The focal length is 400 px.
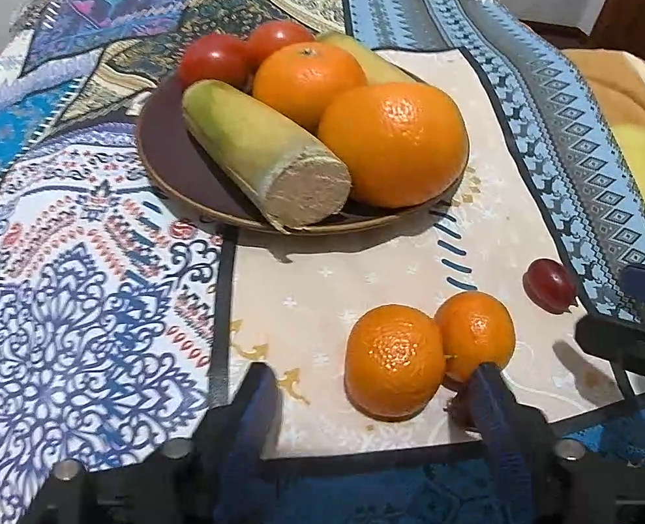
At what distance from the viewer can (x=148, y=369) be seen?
0.453 feet

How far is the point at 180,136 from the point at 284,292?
0.11m

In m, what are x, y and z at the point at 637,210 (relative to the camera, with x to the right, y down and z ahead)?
(0.200, -0.035, 0.198)

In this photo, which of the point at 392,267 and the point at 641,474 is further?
the point at 392,267

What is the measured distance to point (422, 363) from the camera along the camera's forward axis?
122 mm

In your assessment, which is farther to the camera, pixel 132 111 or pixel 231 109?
pixel 132 111

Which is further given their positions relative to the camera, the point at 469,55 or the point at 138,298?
the point at 469,55

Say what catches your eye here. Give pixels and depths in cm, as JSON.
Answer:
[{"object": "brown plate", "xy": [166, 154], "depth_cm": 18.9}, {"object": "red grape", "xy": [551, 285], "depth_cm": 16.0}, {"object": "patchwork cloth", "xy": [49, 304], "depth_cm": 15.4}]

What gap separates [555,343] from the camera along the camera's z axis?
155 mm

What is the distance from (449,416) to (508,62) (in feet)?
0.90

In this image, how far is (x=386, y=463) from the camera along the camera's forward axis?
12.2 cm

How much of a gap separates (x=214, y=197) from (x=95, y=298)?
0.233 ft

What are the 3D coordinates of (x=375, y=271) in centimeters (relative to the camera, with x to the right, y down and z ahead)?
(2.3, 0.4, 17.5)

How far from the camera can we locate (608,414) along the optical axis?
5.11 inches

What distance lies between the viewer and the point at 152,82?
0.804ft

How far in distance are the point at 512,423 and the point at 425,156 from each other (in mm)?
111

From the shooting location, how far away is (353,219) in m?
0.17

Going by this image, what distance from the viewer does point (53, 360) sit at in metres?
0.14
